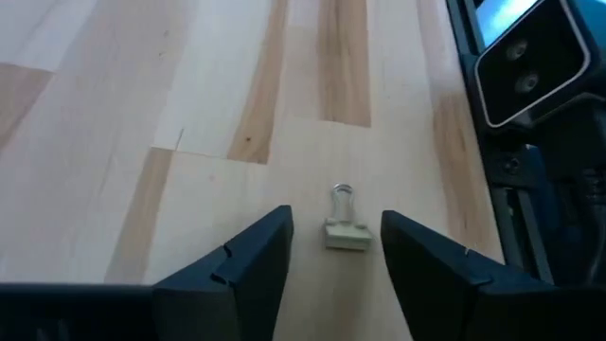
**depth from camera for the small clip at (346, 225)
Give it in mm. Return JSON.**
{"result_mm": 116}

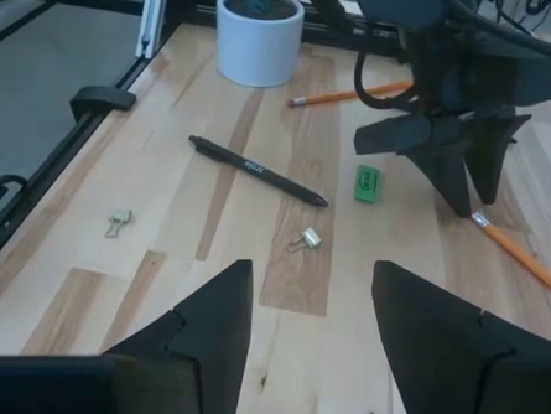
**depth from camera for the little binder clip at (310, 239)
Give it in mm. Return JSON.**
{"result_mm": 310}

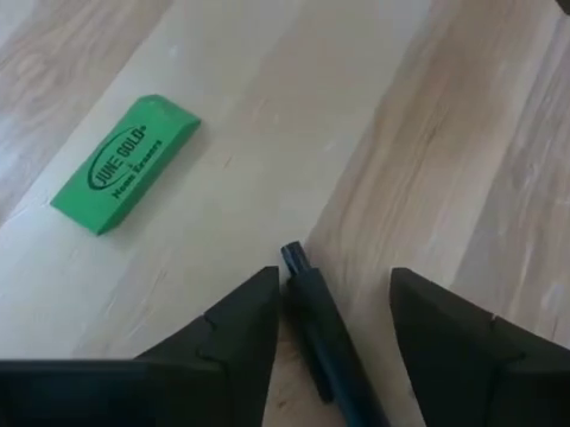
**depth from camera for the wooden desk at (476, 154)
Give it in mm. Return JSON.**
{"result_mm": 94}

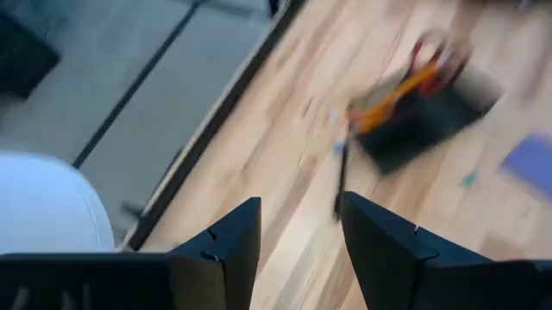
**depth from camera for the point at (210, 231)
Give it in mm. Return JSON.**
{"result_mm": 71}

